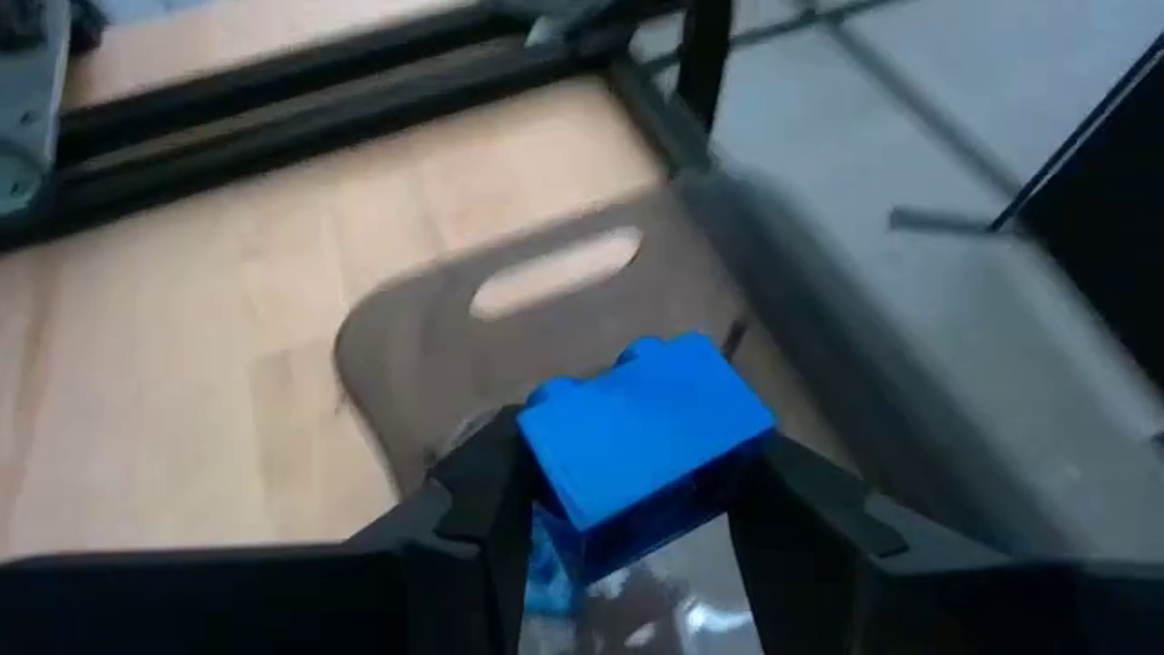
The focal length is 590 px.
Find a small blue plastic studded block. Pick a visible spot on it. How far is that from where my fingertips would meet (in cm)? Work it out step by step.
Where the fingertips would meet: pixel (641, 430), depth ≈ 10.9 cm
Small blue plastic studded block: pixel (641, 433), depth ≈ 8.1 cm
Forward = object depth − fingertip depth = 8.1 − 10.9 = -2.8 cm
Right of the fingertips ≈ -0.3 cm
Down from the fingertips ≈ -0.4 cm
Total distance = √(forward² + right² + down²) = √((-2.8)² + (-0.3)² + (-0.4)²) = 2.8 cm
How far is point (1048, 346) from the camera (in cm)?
109.1
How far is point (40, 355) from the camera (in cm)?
26.0
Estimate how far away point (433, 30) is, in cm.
35.0
